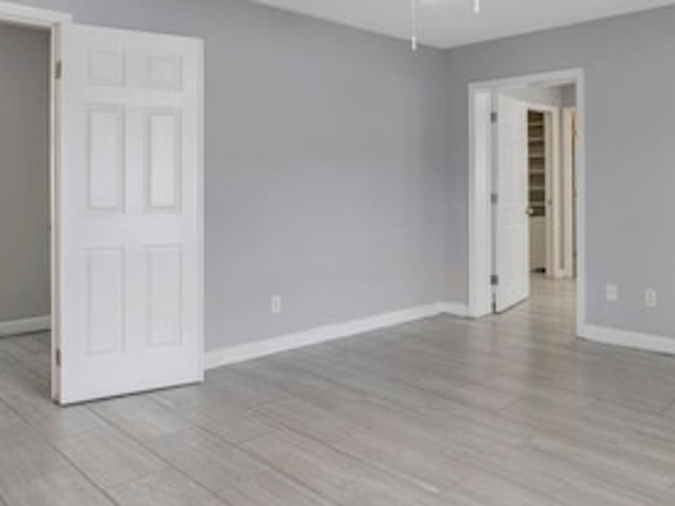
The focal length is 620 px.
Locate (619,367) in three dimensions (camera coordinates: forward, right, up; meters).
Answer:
(4.23, 1.89, -0.74)

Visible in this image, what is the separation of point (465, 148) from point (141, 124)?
10.2ft

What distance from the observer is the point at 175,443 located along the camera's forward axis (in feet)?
10.1

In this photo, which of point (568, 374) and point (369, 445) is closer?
point (369, 445)

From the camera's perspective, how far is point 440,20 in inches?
185

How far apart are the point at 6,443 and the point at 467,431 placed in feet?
7.31

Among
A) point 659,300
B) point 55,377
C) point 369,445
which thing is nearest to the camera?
point 369,445

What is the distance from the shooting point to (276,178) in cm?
457

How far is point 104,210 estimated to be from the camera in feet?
11.7

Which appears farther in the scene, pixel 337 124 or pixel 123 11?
pixel 337 124

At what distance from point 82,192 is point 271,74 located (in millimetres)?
1661

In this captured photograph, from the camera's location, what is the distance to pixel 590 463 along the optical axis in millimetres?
2837

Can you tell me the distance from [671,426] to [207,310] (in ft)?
9.21

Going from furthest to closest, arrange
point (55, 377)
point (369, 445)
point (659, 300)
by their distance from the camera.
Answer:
point (659, 300) → point (55, 377) → point (369, 445)

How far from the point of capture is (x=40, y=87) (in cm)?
523

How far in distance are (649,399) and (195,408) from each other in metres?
2.56

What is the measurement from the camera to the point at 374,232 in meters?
5.31

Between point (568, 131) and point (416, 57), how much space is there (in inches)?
136

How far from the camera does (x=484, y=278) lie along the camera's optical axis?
573 centimetres

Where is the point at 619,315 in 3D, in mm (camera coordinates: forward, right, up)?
(4787, 2161, -449)

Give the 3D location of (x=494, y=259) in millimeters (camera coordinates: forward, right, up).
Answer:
(5826, 1477, -25)

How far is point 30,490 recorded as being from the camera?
2644mm
